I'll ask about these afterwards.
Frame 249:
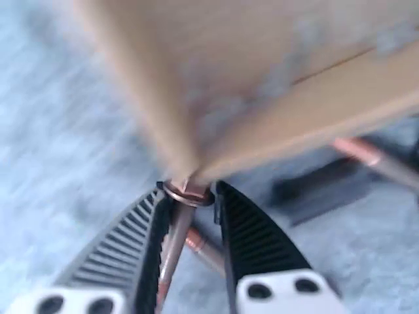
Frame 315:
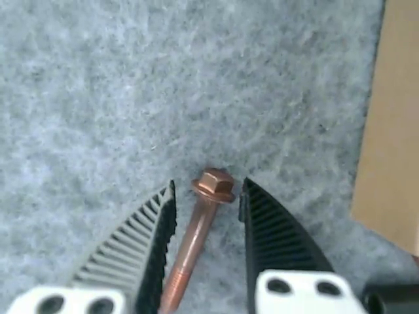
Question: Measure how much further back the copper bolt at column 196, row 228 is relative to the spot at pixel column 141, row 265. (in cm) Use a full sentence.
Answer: Measured from the camera, the copper bolt at column 196, row 228 sits behind the spot at pixel column 141, row 265 by 4.1 cm.

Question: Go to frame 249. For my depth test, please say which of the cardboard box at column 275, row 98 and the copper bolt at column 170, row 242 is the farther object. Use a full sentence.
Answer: Measured from the camera, the farther of the cardboard box at column 275, row 98 and the copper bolt at column 170, row 242 is the copper bolt.

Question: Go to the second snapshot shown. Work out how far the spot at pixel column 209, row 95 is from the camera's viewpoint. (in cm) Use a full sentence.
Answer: The spot at pixel column 209, row 95 is at a depth of 12.3 cm.

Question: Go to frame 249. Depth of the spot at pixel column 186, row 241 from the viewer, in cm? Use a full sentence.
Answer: In camera coordinates, the spot at pixel column 186, row 241 has a depth of 13.0 cm.

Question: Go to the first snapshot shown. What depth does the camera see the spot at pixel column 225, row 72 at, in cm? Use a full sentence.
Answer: The distance between the camera and the spot at pixel column 225, row 72 comes out to 9.9 cm.

